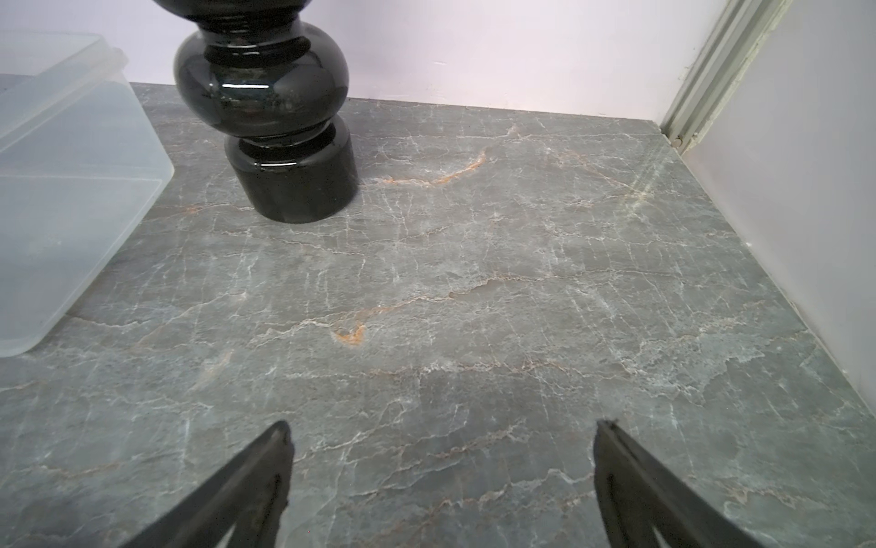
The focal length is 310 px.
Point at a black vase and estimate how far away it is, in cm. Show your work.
Position in the image: (260, 69)
Edges: (201, 119), (348, 81)
Apparent size = √((348 − 201)² + (119 − 81)²) = 152 px
Physical size ≈ 9.0 cm
Distance = focal length × physical size ÷ apparent size = 310 × 9.0 ÷ 152 = 18.4 cm
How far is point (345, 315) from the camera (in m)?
0.20
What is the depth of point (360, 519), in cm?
13.6
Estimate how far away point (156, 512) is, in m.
0.14
